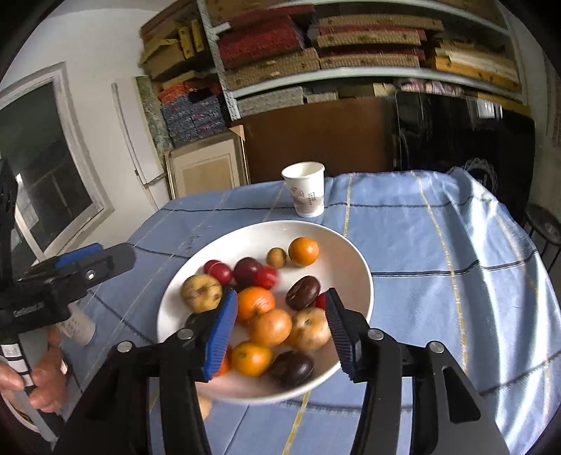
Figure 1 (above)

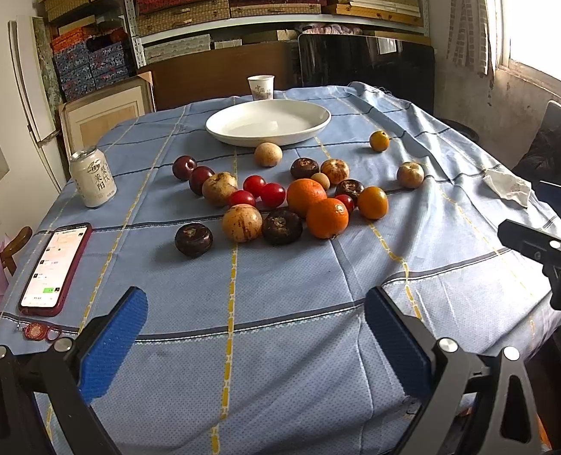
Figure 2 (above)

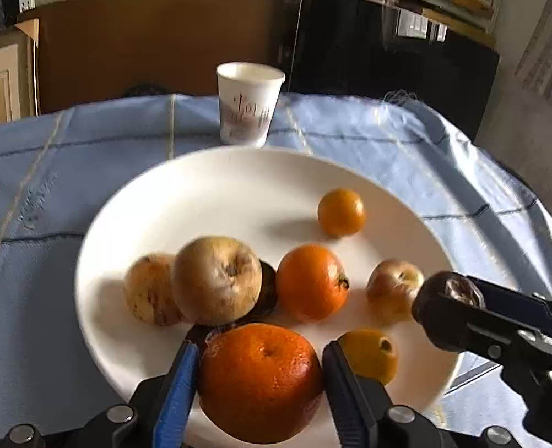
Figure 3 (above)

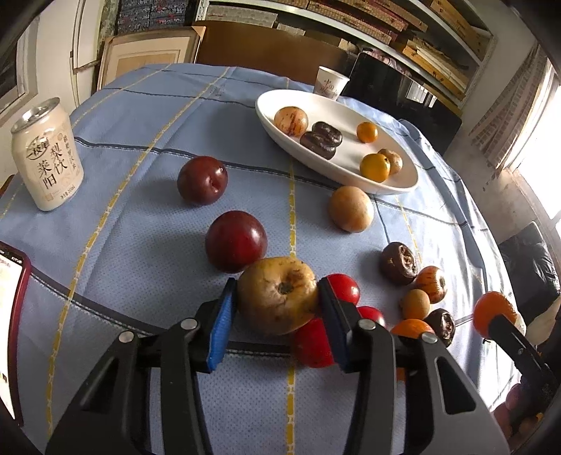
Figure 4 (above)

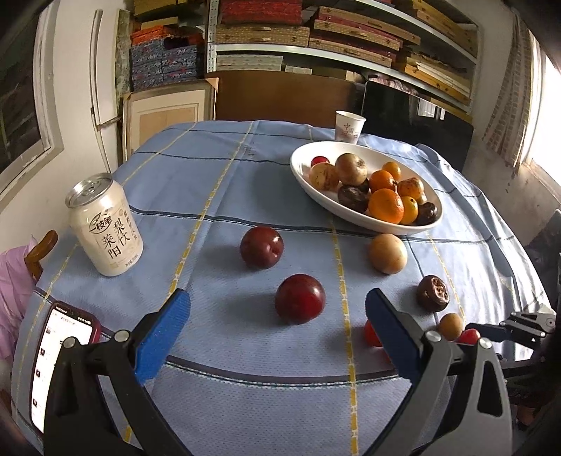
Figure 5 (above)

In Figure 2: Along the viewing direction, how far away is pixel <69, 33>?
Approximately 894 mm.
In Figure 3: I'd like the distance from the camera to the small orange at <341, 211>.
Approximately 253 mm.
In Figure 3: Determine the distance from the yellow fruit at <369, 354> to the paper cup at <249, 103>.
Approximately 270 mm.
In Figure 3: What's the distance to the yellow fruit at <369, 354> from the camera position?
Approximately 155 mm.
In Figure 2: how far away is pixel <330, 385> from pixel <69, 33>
Approximately 2013 mm.
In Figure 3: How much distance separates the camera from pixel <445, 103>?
Approximately 1273 mm.
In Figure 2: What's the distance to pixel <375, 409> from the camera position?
Approximately 130 mm.
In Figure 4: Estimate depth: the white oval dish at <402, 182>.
Approximately 254 mm.
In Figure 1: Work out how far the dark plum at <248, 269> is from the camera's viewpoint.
Approximately 257 mm.
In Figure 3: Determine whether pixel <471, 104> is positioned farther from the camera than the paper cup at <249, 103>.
Yep.
